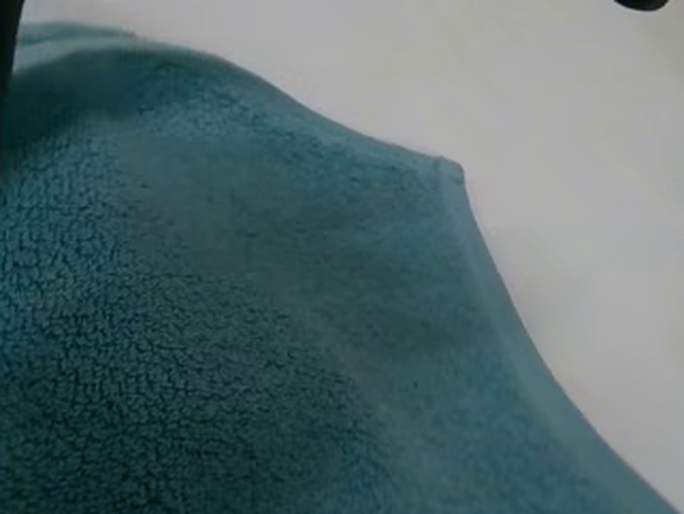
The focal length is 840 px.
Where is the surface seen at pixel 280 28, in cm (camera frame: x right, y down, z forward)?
(-3.3, -12.4, 45.6)

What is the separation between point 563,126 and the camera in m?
0.503

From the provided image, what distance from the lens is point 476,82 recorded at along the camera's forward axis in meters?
0.494

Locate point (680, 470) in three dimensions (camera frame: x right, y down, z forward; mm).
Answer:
(166, 104, 404)

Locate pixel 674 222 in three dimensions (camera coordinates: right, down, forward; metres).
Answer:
(0.201, -0.021, 0.496)

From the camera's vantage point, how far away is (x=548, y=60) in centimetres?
52.9

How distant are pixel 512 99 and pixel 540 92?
0.078ft

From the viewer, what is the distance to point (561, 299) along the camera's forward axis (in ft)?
1.418

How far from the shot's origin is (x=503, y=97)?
1.630 feet

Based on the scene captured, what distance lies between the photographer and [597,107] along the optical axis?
524mm

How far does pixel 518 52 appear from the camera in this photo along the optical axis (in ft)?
1.716

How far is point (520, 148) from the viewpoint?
1.573 ft

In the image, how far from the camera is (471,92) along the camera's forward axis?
0.488 meters
